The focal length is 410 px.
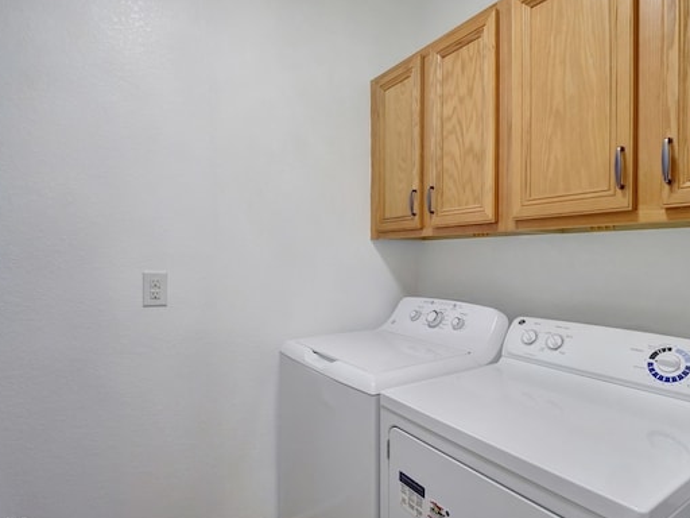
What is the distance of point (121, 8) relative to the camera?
4.79 feet

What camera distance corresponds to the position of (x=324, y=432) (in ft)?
4.50

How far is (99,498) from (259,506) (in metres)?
0.60

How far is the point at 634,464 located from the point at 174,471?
1532mm

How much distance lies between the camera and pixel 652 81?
91 centimetres

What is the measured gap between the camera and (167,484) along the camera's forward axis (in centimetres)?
159

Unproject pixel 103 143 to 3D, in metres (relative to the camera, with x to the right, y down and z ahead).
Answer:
(-0.83, -0.40, 1.45)

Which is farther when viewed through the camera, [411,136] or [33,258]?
[411,136]

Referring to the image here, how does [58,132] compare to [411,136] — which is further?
[411,136]

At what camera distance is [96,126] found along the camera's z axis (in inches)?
56.7

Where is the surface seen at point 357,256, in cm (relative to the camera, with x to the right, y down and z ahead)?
(7, -1, 194)

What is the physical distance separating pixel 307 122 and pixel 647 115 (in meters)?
1.28

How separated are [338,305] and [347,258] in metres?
0.22

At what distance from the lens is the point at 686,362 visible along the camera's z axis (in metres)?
0.98

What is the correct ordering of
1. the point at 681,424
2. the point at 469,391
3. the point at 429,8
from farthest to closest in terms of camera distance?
the point at 429,8, the point at 469,391, the point at 681,424

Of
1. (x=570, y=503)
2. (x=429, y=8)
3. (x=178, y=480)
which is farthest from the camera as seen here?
(x=429, y=8)

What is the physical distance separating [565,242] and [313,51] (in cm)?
133

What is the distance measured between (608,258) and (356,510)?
114 centimetres

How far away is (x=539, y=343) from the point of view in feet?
4.23

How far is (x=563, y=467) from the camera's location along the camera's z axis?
2.30 feet

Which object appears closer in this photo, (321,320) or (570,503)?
(570,503)

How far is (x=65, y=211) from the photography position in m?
1.41

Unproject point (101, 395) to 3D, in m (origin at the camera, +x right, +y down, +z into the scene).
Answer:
(-0.84, 0.48, 1.48)
